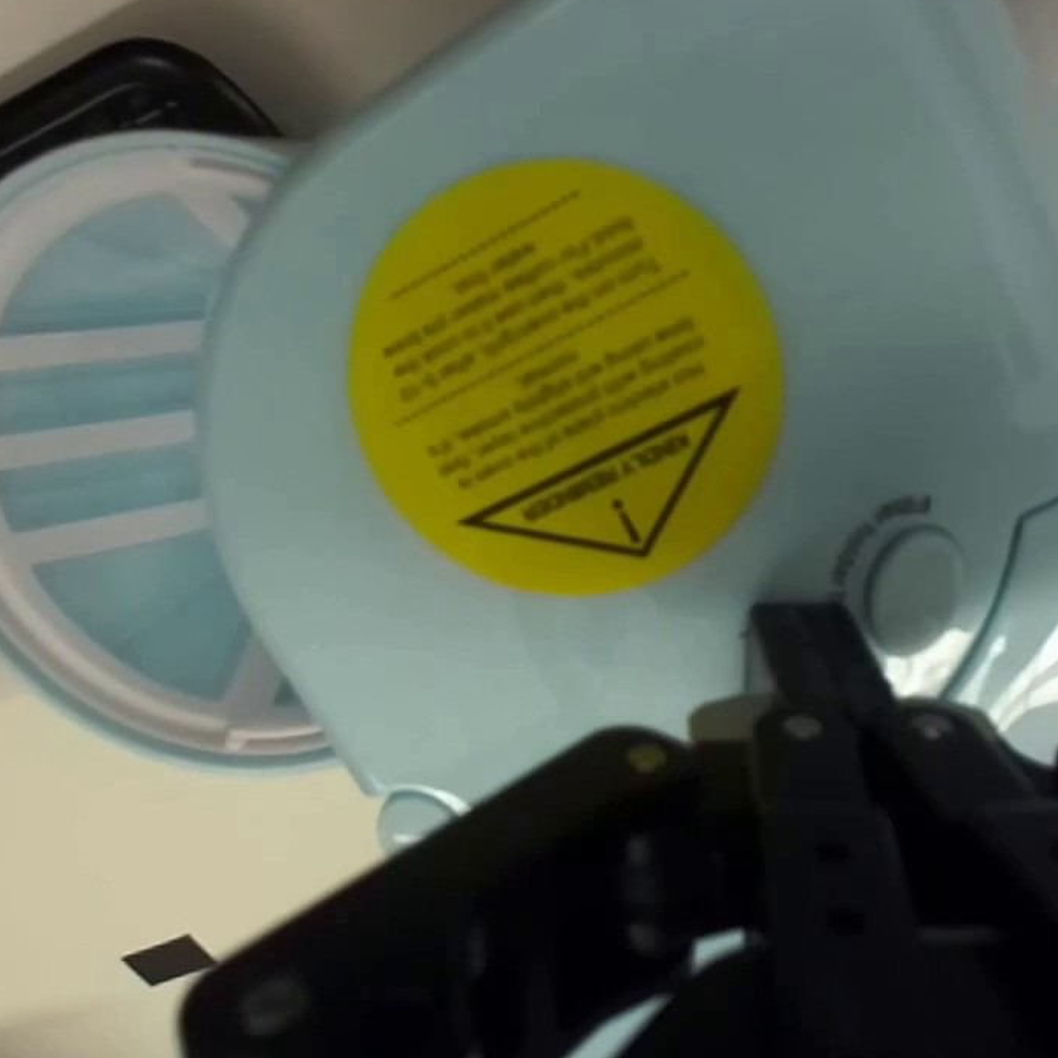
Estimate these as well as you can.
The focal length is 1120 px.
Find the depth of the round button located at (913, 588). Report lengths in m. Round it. About 0.17 meters from the camera.
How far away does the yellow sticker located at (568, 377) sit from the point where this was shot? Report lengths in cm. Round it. Depth: 17 centimeters.
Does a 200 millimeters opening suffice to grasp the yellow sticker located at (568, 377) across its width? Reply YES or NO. YES
